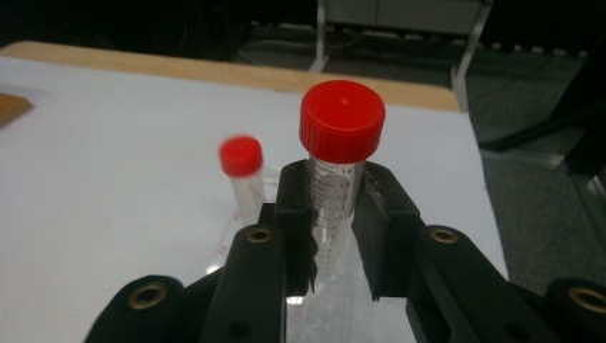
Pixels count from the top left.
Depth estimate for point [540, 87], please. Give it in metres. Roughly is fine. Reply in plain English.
Roughly 1.60 m from the viewpoint.

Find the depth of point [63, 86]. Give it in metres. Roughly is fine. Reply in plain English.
Depth: 0.44 m.

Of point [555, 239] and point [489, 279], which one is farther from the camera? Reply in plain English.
Point [555, 239] is the more distant one.

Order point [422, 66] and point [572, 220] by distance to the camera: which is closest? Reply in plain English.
Point [572, 220] is nearer.

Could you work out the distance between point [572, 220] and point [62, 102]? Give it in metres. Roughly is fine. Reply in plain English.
Straight line: 1.40 m.

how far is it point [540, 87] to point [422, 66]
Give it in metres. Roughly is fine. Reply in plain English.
My estimate is 0.60 m.

